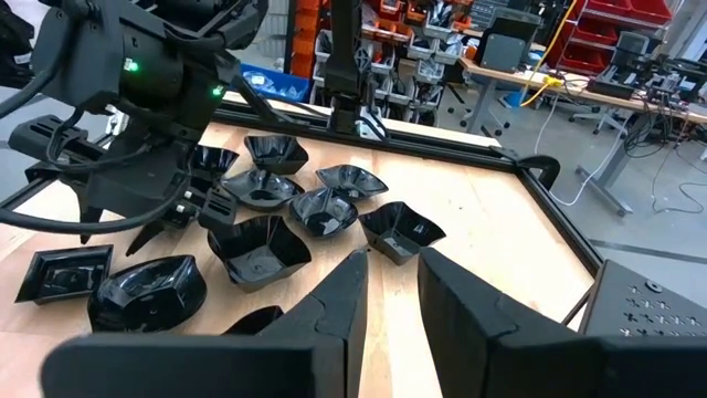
- the depth at the point at (x=622, y=93)?
- Somewhere near 7.6ft.
- the depth at the point at (x=468, y=65)?
- Somewhere near 7.3ft.
- the depth at the point at (x=402, y=249)?
- Somewhere near 1.5ft.
- the depth at the point at (x=55, y=245)?
- Somewhere near 1.2ft.
- the depth at the point at (x=431, y=42)?
- Somewhere near 7.2ft.
